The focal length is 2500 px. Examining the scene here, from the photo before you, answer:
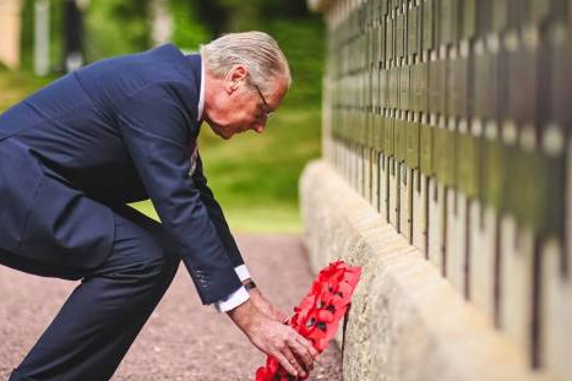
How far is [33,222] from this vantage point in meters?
7.70

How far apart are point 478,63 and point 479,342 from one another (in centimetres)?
74

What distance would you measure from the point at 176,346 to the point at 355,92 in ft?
6.59

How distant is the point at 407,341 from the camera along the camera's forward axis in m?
5.75

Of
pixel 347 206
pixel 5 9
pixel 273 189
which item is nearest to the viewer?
pixel 347 206

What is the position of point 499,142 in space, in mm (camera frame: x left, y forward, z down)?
(-424, 4976, -95)

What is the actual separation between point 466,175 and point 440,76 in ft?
2.88

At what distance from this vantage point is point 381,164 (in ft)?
32.8

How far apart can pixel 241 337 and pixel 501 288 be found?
7170 millimetres

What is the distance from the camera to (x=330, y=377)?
32.6ft

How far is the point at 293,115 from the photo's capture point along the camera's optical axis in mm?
33572

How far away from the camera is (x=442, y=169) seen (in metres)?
6.51

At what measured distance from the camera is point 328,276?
26.5ft

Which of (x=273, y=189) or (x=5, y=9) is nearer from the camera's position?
(x=273, y=189)

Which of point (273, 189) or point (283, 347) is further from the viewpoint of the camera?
point (273, 189)

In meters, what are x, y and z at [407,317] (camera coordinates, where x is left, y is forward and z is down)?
(-0.29, 5.91, 0.30)

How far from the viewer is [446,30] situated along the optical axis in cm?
637

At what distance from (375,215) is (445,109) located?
366cm

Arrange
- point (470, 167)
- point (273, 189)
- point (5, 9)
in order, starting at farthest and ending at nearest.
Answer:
point (5, 9), point (273, 189), point (470, 167)

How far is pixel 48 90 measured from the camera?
812cm

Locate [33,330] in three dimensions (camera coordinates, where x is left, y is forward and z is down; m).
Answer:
(1.28, 12.65, 0.71)

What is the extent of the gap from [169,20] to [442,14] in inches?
1885
